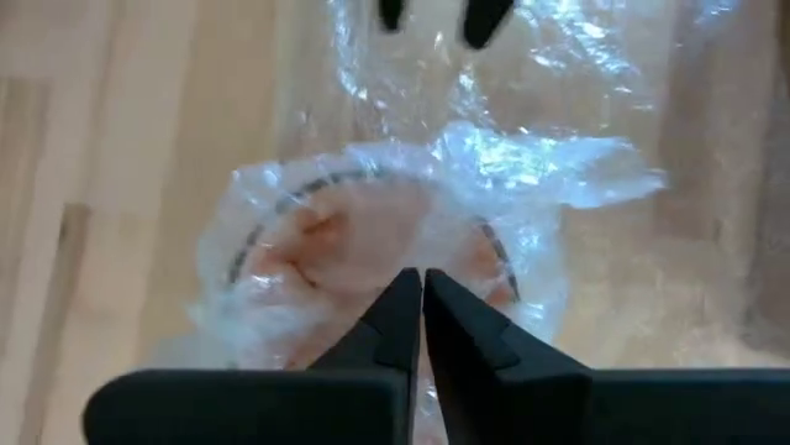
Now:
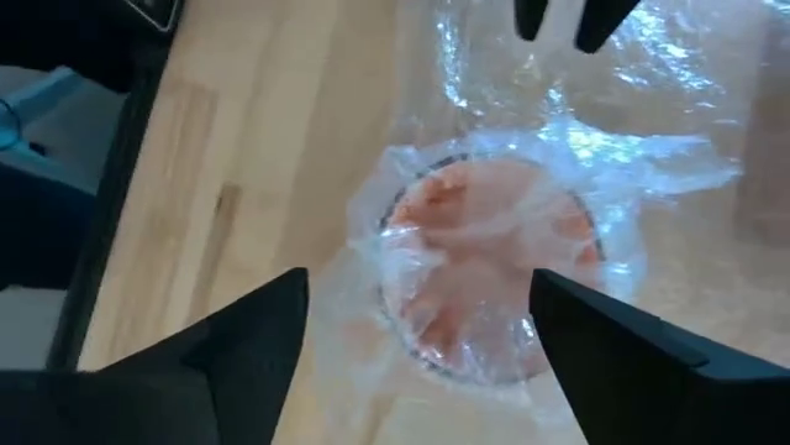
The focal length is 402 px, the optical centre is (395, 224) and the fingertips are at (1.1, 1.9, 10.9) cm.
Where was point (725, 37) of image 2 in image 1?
[639, 14]
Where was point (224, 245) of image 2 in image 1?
[73, 285]
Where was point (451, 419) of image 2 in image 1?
out of view
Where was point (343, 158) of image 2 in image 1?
[220, 166]
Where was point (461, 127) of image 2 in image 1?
[361, 123]
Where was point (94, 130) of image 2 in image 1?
out of view
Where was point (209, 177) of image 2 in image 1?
[46, 200]
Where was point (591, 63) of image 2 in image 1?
[505, 44]
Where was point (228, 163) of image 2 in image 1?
[72, 181]
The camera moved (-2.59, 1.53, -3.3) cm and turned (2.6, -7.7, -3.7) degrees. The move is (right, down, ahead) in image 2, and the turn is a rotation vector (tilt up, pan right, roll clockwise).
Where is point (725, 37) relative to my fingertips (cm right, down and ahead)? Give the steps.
In image 1: (639, 14)
Lens distortion: small
Without the rotation = (639, 14) rotated by (-2.6, 7.7, 3.7) degrees = (727, 36)
Parallax in x = 727 - 725 = 2 px, too small to triangulate
Estimated depth ≈ 23.6 cm
Right of the camera ≈ 19.6 cm
Down from the camera ≈ -11.1 cm
Offset = (right, down, depth) - fingertips = (19.6, -11.1, 23.6) - (1.1, 1.9, 10.9) = (18.5, -13.0, 12.7) cm
Is that point where the fingertips would close? no
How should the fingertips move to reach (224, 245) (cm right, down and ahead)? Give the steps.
In image 1: (73, 285)
Lens distortion: small
Without the rotation = (73, 285) rotated by (-2.6, 7.7, 3.7) degrees = (148, 280)
Parallax in x = 148 - 224 = -76 px
Pixels from centre = 148 - 395 = -247 px
Depth = (focal length * move right - pixels from centre * move ahead) / parallax = (402 * (-2.59) - (-247) * (-3.3)) / (-76) = (-1041.18 - 815.1) / (-76) = -1856.28 / (-76) = 24.4 cm
Right of the camera = (x - centre x) * depth / focal length = (224 - 395) * 24.4 / 402 = -10.4 cm
Down from the camera = (y - centre y) * depth / focal length = (245 - 224) * 24.4 / 402 = 1.3 cm
Offset = (right, down, depth) - fingertips = (-10.4, 1.3, 24.4) - (1.1, 1.9, 10.9) = (-11.5, -0.6, 13.5) cm
Is that point where the fingertips would close? no
